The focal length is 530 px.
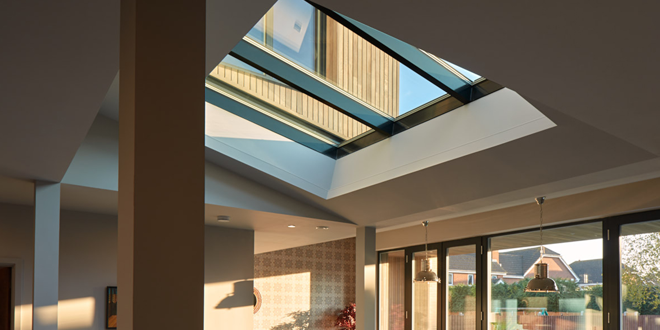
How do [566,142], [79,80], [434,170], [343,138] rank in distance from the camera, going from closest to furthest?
[79,80], [566,142], [434,170], [343,138]

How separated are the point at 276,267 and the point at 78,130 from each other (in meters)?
7.45

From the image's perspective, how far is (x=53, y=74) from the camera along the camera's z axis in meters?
2.43

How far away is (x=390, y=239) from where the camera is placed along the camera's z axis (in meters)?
8.90

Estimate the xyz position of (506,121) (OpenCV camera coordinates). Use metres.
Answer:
(1.25, -0.31, 3.73)

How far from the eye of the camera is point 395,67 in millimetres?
4316

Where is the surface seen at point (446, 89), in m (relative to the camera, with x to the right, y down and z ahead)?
(0.90, -0.58, 4.06)

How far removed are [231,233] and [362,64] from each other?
138 inches

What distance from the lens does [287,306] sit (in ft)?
33.9

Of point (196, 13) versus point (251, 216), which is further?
point (251, 216)

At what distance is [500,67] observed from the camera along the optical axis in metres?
2.45

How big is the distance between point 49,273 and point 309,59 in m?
2.63

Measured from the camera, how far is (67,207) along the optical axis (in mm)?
5574

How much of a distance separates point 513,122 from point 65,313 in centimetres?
481

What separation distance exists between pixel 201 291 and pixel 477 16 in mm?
1515

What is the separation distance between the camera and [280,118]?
505cm

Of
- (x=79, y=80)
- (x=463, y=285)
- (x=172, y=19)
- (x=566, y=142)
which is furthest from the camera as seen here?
(x=463, y=285)

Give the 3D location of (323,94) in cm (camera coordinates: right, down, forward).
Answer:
(-6, -61, 455)

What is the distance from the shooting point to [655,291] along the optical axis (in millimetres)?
5121

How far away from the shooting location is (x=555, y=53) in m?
2.29

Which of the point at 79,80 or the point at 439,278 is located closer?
the point at 79,80

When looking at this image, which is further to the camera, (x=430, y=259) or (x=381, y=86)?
(x=430, y=259)

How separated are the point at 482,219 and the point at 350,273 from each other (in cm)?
487
